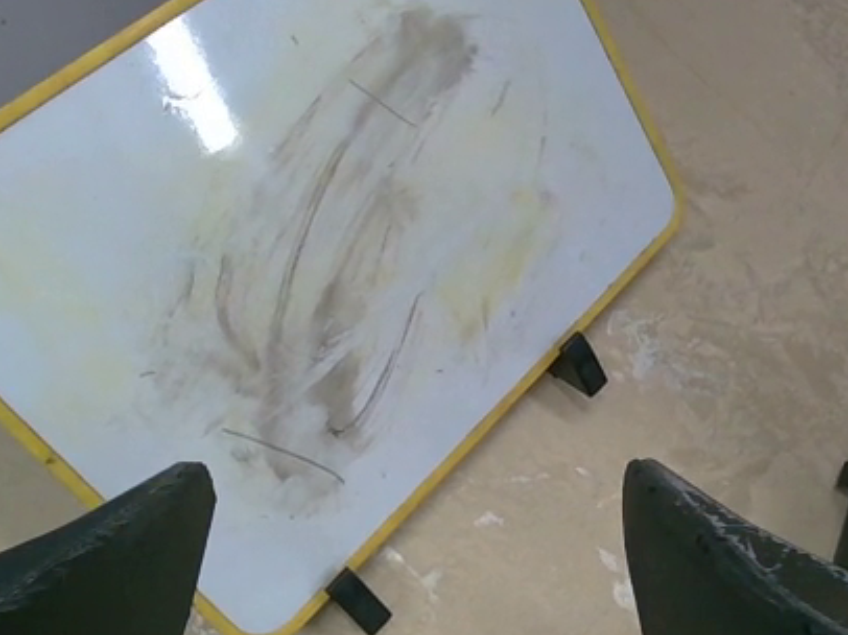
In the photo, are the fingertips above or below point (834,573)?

The fingertips appear above point (834,573) in the photo.

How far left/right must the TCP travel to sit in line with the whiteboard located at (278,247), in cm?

Maybe 5.8 cm left.

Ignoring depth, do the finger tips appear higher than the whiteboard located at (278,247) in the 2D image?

No.

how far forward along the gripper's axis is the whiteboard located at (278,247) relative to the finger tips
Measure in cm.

About 15.0 cm, forward only.

